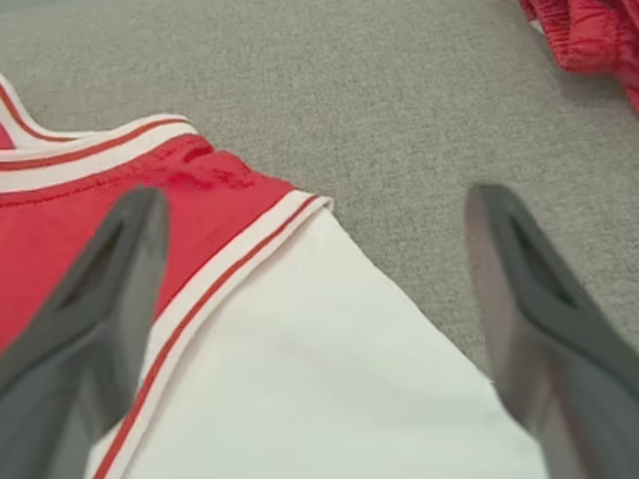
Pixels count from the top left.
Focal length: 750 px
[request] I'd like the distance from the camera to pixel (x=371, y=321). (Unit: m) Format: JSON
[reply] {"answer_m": 0.232}
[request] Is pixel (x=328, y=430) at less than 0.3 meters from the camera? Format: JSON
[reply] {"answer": true}
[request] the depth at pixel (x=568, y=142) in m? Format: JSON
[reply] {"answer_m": 0.276}
